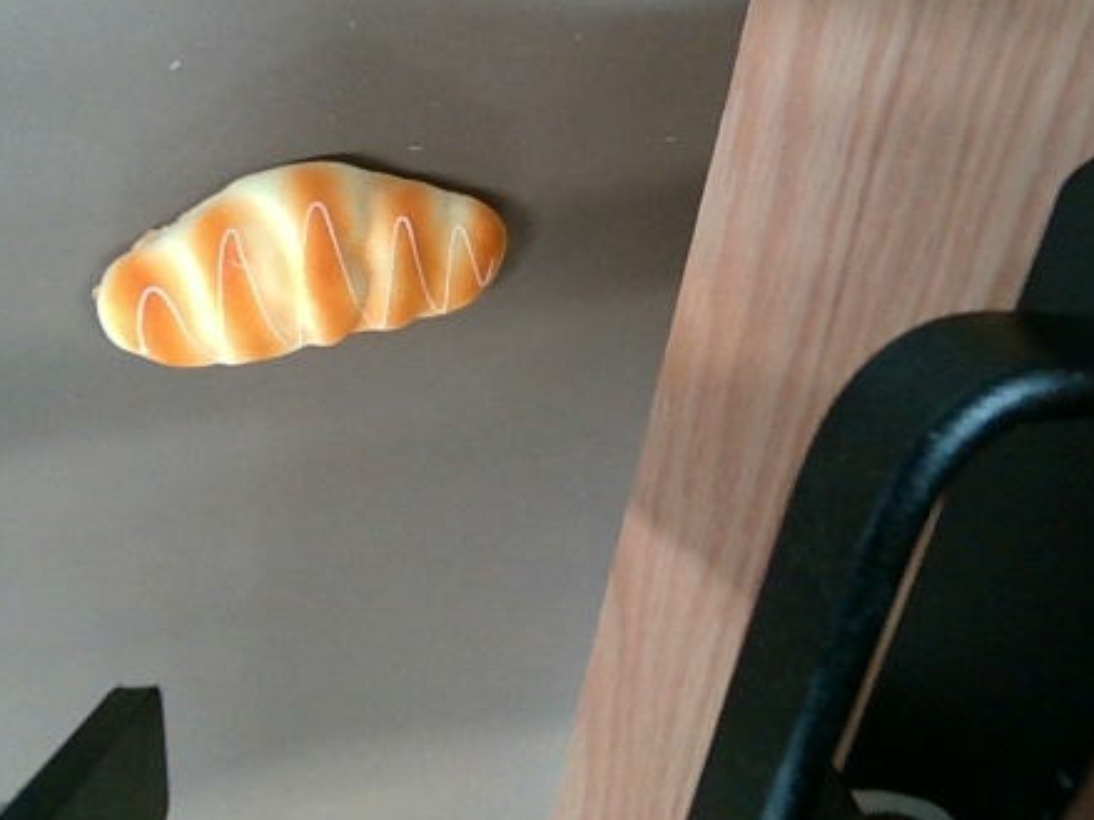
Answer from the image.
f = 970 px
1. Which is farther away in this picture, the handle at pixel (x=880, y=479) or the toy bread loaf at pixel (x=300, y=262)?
The toy bread loaf.
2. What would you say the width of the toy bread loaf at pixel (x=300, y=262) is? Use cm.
5.9 centimeters.
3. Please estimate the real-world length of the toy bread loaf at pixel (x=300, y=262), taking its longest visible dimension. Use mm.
134 millimeters.
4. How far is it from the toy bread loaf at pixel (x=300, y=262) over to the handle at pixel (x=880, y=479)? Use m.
0.234 meters.
